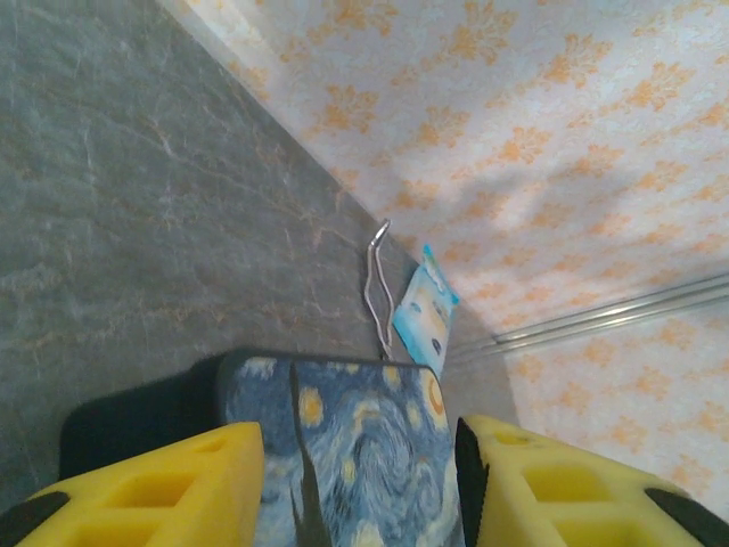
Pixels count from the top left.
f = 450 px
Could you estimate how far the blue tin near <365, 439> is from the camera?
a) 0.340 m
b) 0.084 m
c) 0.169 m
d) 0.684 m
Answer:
c) 0.169 m
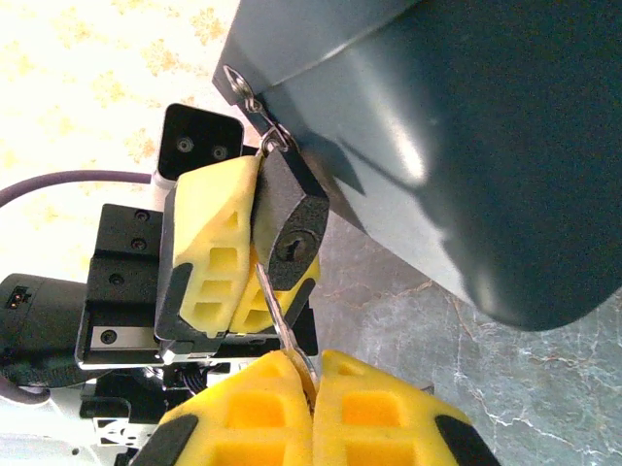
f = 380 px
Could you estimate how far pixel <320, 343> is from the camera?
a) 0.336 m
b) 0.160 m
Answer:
a) 0.336 m
